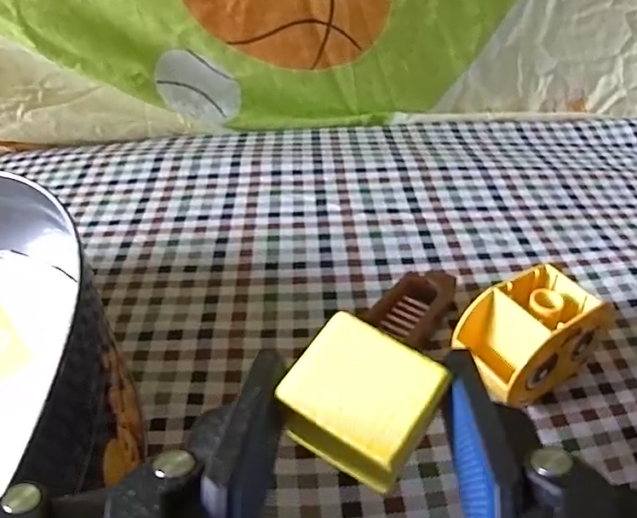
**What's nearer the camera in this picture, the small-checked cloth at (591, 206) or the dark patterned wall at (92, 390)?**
It's the dark patterned wall.

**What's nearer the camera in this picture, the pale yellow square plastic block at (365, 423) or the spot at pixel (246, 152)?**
It's the pale yellow square plastic block at (365, 423).

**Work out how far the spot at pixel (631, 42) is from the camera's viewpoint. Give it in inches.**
Approximately 14.3 inches.

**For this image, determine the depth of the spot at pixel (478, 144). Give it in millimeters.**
Close to 380 millimeters.

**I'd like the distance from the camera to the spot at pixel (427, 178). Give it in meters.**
It's 0.332 meters away.

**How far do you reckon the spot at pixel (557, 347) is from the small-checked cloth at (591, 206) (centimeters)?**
About 18.1 centimeters.

